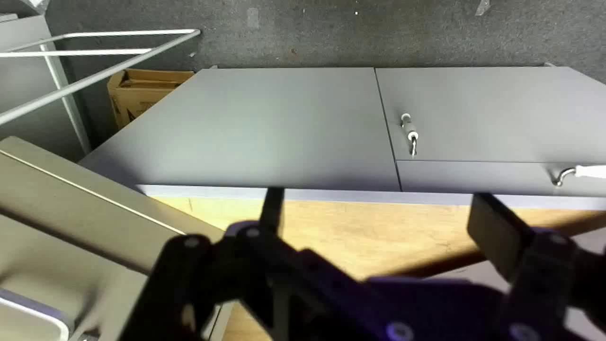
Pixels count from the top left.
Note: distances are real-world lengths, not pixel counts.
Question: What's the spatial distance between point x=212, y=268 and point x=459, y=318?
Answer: Around 7.1 cm.

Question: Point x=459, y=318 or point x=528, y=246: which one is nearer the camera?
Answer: It looks like point x=459, y=318 is nearer.

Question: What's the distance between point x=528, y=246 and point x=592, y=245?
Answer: Around 43.5 cm, point to point.

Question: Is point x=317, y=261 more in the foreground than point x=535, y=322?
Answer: No.

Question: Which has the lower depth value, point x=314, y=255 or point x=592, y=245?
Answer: Point x=314, y=255 is in front.

